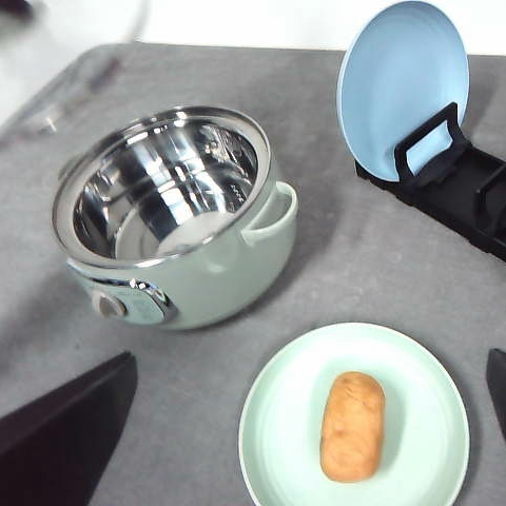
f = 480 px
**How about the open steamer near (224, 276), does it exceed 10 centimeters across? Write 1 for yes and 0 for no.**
1

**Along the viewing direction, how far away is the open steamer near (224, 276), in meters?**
0.466

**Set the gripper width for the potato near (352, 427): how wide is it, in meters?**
0.050

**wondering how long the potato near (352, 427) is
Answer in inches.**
3.5

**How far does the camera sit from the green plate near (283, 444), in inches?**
17.2

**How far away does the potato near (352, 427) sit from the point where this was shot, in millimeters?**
390

